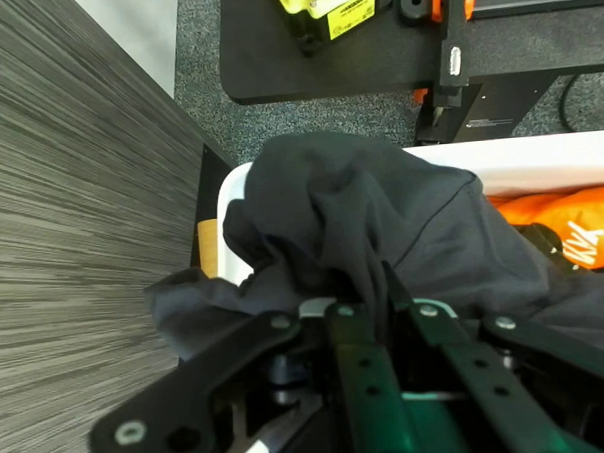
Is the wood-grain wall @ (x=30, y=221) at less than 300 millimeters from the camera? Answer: No
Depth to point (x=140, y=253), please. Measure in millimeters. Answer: Roughly 693 millimeters
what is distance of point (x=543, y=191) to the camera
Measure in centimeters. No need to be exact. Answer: Roughly 37 centimeters
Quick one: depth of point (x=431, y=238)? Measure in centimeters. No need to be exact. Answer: Roughly 17 centimeters
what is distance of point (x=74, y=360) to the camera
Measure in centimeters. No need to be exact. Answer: Roughly 55 centimeters
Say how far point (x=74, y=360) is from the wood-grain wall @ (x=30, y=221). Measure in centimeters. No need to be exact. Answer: Roughly 19 centimeters
